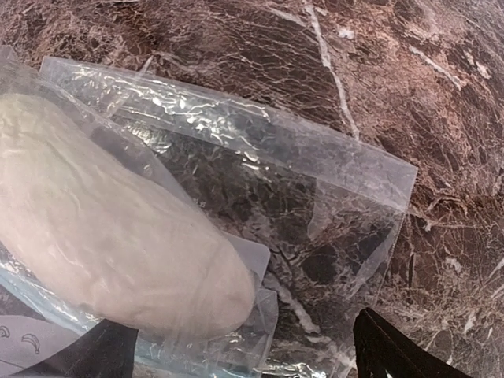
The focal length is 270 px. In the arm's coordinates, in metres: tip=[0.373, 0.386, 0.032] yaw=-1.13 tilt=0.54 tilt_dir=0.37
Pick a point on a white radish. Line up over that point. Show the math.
White radish: pixel (118, 244)
Going straight down, the gripper lands at: (244, 318)
Error right in the image ≈ -0.046 m
Error up in the image ≈ 0.032 m
Image right, in the arm's axes = (cos(yaw), sin(yaw)) = (cos(-1.13), sin(-1.13)) = (0.427, -0.904)
Image up, in the arm's axes = (-sin(yaw), cos(yaw)) = (0.904, 0.427)
Move = error right * image right + error up * image up = -0.046 * (0.427, -0.904) + 0.032 * (0.904, 0.427) = (0.009, 0.055) m
Goal = tip + move = (0.373, 0.386) + (0.009, 0.055) = (0.382, 0.441) m
Length of the move = sqrt(0.009^2 + 0.055^2) = 0.056 m
Lined up already (within 0.02 m)? 0.056 >= 0.02, so no
